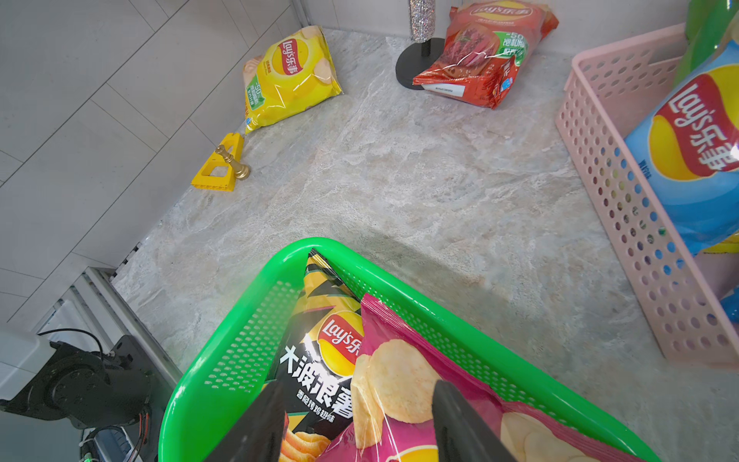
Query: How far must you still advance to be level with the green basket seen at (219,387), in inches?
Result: 5.1 inches from the fingertips.
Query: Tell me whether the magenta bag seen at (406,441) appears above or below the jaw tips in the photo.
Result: The magenta bag seen at (406,441) appears below the jaw tips in the photo.
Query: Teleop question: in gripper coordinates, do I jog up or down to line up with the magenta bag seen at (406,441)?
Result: Go down.
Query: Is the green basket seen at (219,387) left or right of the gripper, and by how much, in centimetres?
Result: Something like 15.9 centimetres to the left.
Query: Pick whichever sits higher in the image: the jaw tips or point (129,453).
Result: In the image, the jaw tips appear higher than point (129,453).
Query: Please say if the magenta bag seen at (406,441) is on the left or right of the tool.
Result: That's right.
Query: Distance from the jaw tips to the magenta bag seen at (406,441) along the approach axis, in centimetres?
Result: About 3.3 centimetres, forward only.
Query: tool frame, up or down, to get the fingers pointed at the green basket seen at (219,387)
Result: It's down.
